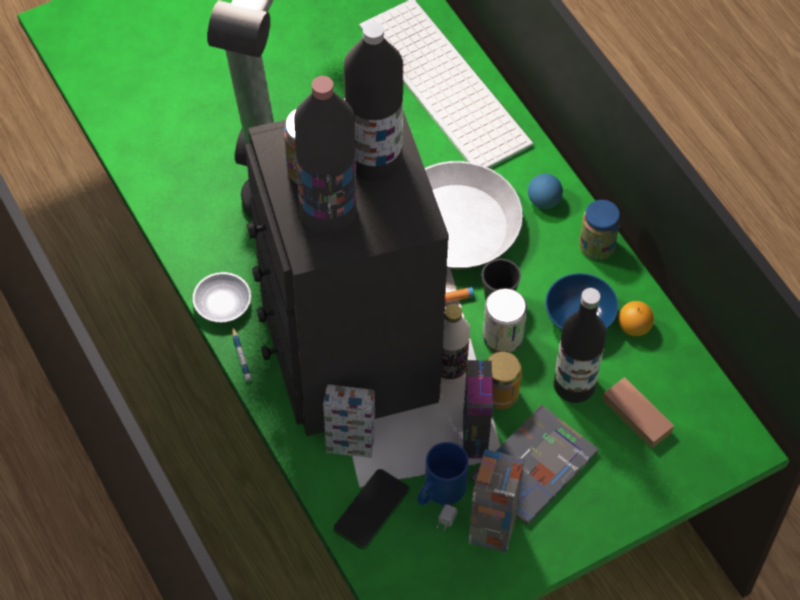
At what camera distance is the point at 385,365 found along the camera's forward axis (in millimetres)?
3053

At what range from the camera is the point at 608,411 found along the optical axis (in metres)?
3.219

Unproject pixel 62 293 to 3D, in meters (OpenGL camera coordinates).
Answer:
(-0.573, 0.011, -3.072)

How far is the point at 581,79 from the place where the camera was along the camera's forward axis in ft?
10.958

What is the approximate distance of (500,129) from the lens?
352.4 cm

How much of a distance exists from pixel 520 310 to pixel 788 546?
3.181ft

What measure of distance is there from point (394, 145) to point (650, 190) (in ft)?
2.243

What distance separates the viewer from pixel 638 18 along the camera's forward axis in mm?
4529

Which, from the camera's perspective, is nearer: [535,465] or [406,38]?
[535,465]

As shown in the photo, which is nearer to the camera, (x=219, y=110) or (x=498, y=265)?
(x=498, y=265)

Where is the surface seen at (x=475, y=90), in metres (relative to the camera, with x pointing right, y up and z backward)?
(0.149, 0.414, -3.576)

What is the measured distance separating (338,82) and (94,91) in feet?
1.587

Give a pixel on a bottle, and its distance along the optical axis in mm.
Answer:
(325, 159), 2611 mm

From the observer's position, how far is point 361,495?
3118mm

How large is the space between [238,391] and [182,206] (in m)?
0.420

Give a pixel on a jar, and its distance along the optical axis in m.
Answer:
(505, 379), 3.134 m

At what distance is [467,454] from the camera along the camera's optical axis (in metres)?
3.152

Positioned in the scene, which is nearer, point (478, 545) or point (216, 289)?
point (478, 545)

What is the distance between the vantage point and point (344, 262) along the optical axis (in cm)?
274.8
